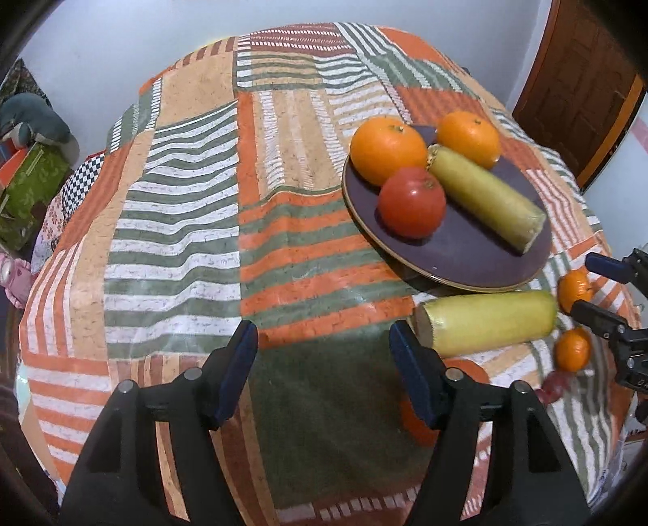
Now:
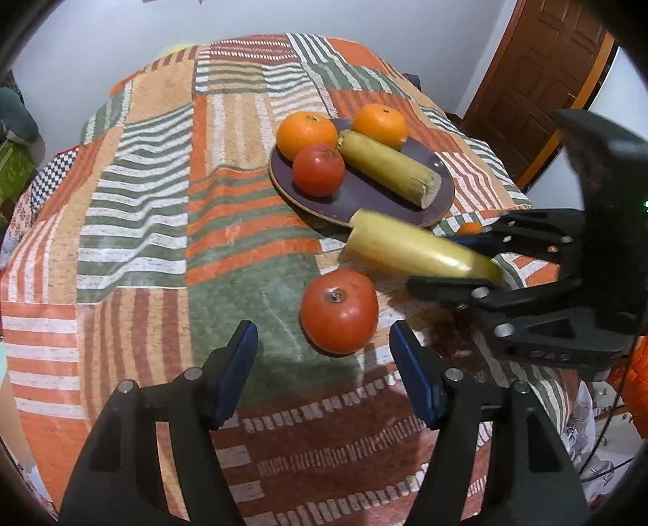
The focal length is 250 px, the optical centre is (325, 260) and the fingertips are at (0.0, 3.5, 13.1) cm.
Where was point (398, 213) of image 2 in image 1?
[498, 258]
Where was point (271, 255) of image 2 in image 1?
[357, 324]
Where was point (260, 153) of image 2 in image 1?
[327, 168]
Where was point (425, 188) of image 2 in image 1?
[532, 232]
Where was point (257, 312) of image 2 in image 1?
[339, 393]
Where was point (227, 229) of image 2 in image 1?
[296, 283]
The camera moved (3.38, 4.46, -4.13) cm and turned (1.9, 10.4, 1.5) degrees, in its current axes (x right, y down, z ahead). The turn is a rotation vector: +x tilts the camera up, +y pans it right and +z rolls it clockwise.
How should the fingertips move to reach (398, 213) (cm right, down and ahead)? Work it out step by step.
Same point in image 1: (498, 258)
Lens distortion: large, but it has little effect on this depth
Corrected for the turn = (498, 258) rotated by (-1.9, -10.4, -1.5) degrees = (438, 263)
Disparity in y = 263 - 213 = 50 px
Pixels from centre = 263 - 260 = 3 px
Depth = (focal length * move down - pixels from centre * move ahead) / disparity = (250 * 4.46 - 3 * (-4.13)) / 50 = (1115 - (-12.39)) / 50 = 1127.39 / 50 = 22.5 cm
Right of the camera ~ 6.9 cm
Down from the camera ~ -4.5 cm
From the fingertips = (right, down, depth) - fingertips = (6.9, -4.5, 22.5) - (0.0, 3.5, 13.1) = (6.9, -8.0, 9.4) cm
Between the fingers? no
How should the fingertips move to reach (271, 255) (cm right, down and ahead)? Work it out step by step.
Same point in image 1: (357, 324)
Lens distortion: small
Corrected for the turn = (357, 324) rotated by (-1.9, -10.4, -1.5) degrees = (313, 332)
Disparity in y = 332 - 255 = 77 px
Pixels from centre = 332 - 260 = 72 px
Depth = (focal length * move down - pixels from centre * move ahead) / disparity = (250 * 4.46 - 72 * (-4.13)) / 77 = (1115 - (-297.36)) / 77 = 1412.36 / 77 = 18.3 cm
Right of the camera = (x - centre x) * depth / focal length = (271 - 325) * 18.3 / 250 = -4.0 cm
Down from the camera = (y - centre y) * depth / focal length = (255 - 260) * 18.3 / 250 = -0.4 cm
From the fingertips = (right, down, depth) - fingertips = (-4.0, -0.4, 18.3) - (0.0, 3.5, 13.1) = (-4.0, -3.9, 5.2) cm
Between the fingers? no
